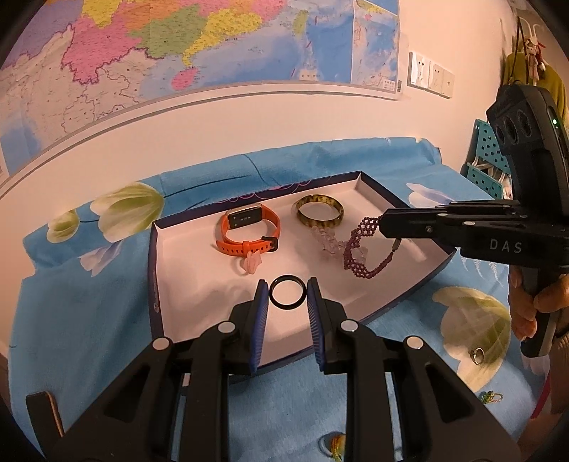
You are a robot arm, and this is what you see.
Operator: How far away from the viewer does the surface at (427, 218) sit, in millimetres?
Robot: About 126 millimetres.
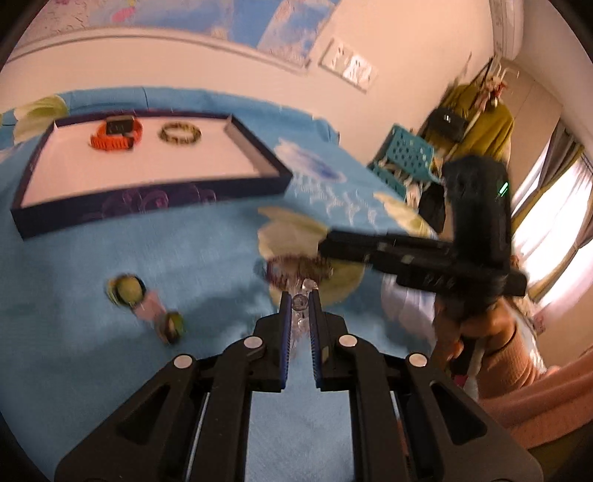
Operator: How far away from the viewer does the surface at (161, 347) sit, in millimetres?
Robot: About 105 millimetres.
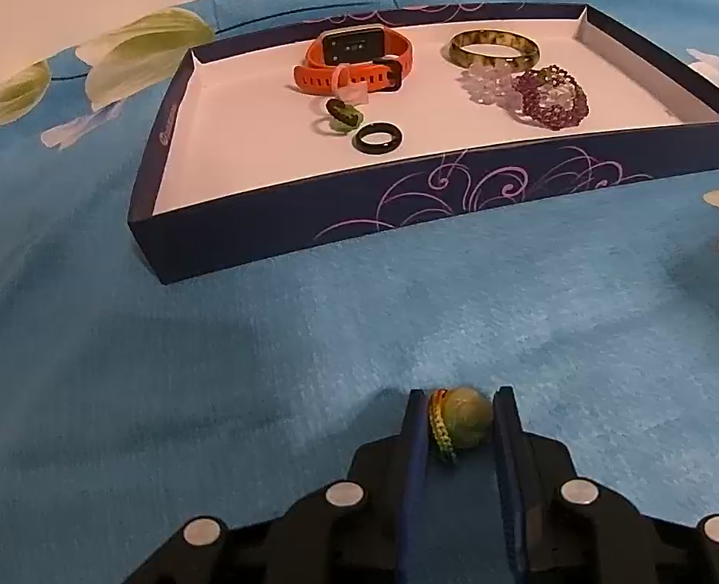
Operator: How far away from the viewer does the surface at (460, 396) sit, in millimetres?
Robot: About 120 millimetres.
